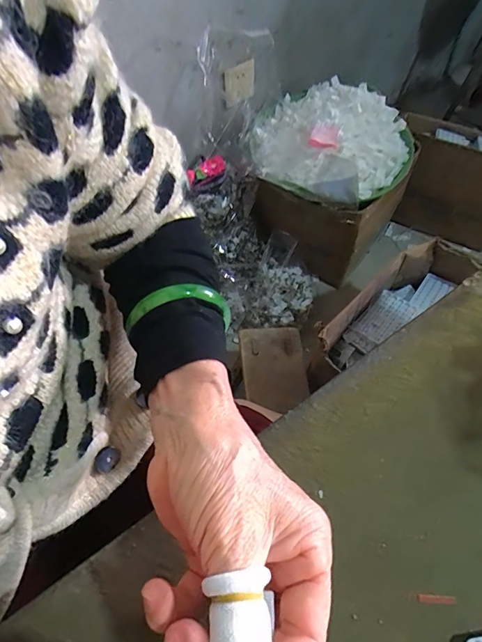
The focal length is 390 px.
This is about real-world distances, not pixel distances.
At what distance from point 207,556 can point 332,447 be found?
0.138 m

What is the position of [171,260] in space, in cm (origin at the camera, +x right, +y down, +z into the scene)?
(-5.1, -4.4, 28.7)

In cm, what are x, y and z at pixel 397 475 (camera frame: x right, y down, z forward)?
(10.5, 10.4, 26.4)

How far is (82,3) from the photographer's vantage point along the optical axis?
0.537 ft

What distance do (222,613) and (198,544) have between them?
2.6 cm

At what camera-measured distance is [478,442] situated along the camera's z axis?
0.277m

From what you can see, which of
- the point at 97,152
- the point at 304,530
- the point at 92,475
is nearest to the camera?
the point at 304,530

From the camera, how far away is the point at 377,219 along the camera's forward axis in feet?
3.540

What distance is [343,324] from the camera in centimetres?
81.1

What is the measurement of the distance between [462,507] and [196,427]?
19.4 centimetres

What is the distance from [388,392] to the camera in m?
0.291

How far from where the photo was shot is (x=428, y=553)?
9.65 inches

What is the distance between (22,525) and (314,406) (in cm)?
21.5

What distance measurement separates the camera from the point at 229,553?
0.156 m

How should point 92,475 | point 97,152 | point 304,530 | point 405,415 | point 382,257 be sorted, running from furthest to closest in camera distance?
point 382,257, point 92,475, point 405,415, point 97,152, point 304,530

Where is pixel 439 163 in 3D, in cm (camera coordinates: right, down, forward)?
(51.7, -40.8, 101.8)

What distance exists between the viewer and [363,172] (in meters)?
0.892

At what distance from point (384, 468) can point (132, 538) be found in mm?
171

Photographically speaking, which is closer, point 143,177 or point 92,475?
point 143,177

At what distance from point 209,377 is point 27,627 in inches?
7.03

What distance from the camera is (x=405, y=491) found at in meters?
0.260

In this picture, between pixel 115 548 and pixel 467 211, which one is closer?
pixel 115 548

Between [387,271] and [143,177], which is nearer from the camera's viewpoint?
[143,177]
